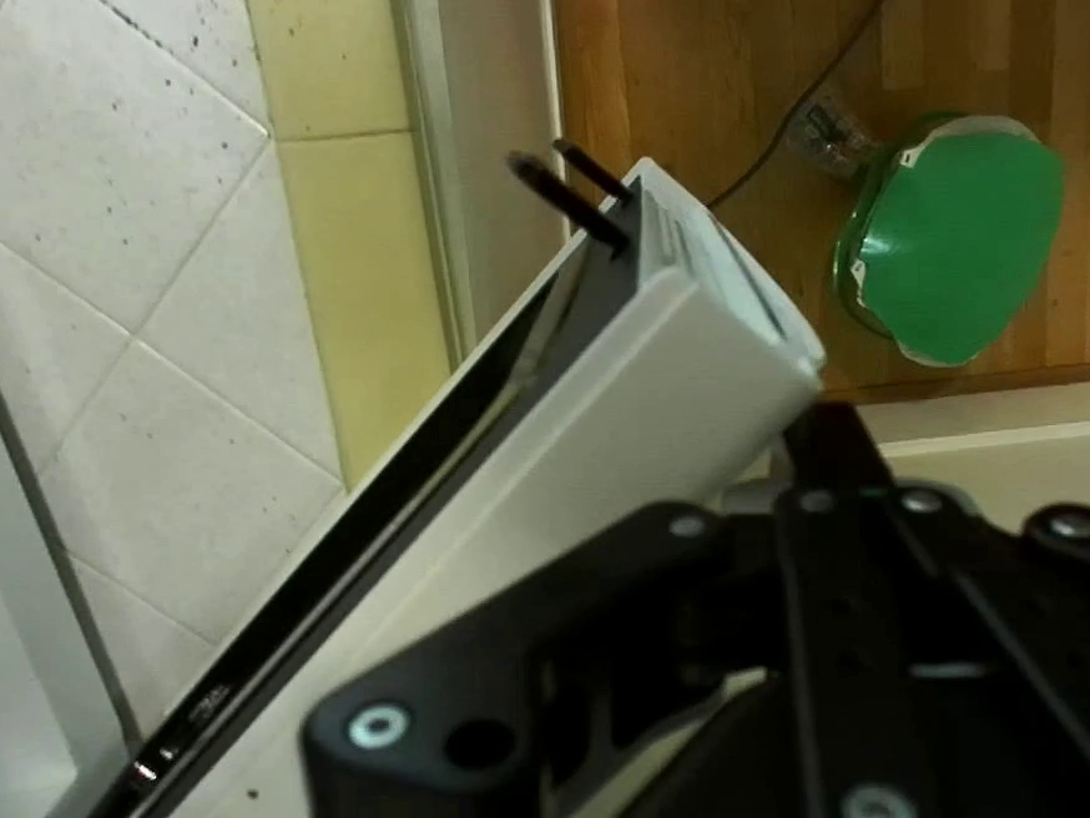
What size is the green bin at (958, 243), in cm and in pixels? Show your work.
Real span ≈ 28.5 cm
Opposite edges: (899, 347), (1004, 118)
Span in the image = √((1004 − 899)² + (347 − 118)²) = 252 px
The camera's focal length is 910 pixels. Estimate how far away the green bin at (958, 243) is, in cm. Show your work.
Depth = focal length × real span / span in the image = 910 × 28.5 / 252 = 102.9 cm
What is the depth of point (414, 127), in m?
0.375
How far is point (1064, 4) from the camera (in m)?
1.222
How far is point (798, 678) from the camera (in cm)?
8.6
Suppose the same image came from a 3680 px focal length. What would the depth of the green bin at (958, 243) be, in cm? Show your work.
Depth = focal length × real span / span in the image = 3680 × 28.5 / 252 = 416.2 cm
